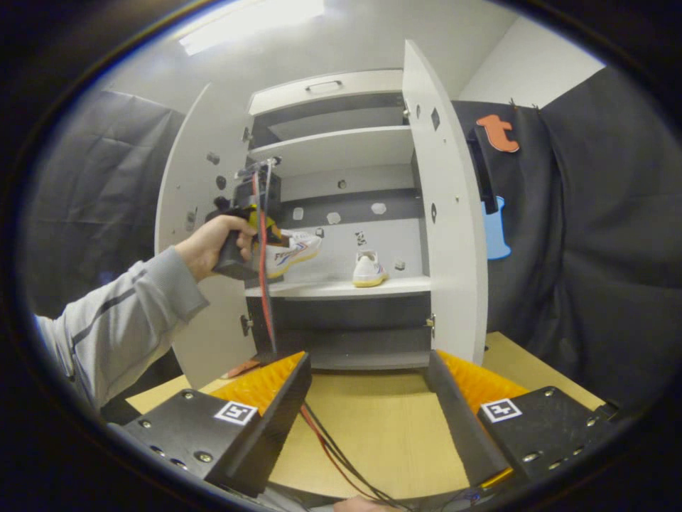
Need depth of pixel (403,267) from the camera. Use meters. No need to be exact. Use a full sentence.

From the viewpoint of this photo, pixel (403,267) is 0.74 m away.

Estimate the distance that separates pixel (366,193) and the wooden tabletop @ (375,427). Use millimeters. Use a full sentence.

Between pixel (366,193) and the wooden tabletop @ (375,427), the distance is 778 mm.

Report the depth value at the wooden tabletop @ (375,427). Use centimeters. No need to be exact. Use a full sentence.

The wooden tabletop @ (375,427) sits 34 cm from the camera.

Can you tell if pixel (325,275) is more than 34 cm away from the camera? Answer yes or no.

Yes

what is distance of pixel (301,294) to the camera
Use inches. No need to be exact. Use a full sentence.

Pixel (301,294) appears at a camera distance of 21 in.

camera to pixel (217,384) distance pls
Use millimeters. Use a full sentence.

Measured from the camera, pixel (217,384) is 513 mm away.

